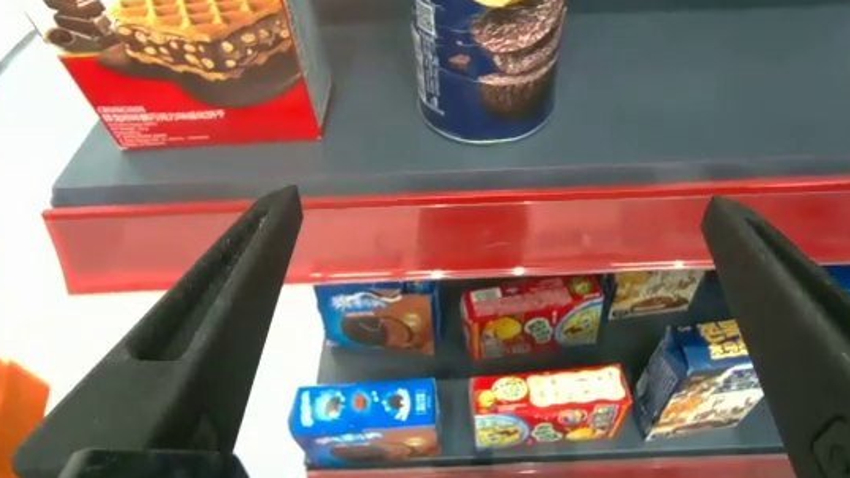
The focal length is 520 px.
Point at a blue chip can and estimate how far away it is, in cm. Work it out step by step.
Location: (486, 45)
Edges: (415, 45), (559, 45)
Size in the image = 559 − 415 = 144 px
True size ≈ 5.9 cm
Distance from the camera = focal length × true size / size in the image = 520 × 5.9 / 144 = 21.3 cm
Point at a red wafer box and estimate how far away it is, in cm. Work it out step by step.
Location: (546, 405)
Edges: (474, 414), (630, 399)
Size in the image = √((630 − 474)² + (414 − 399)²) = 157 px
True size ≈ 14.4 cm
Distance from the camera = focal length × true size / size in the image = 520 × 14.4 / 157 = 47.7 cm
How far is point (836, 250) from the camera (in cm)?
22.7
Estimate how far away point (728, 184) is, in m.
0.22
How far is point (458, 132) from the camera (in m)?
0.23
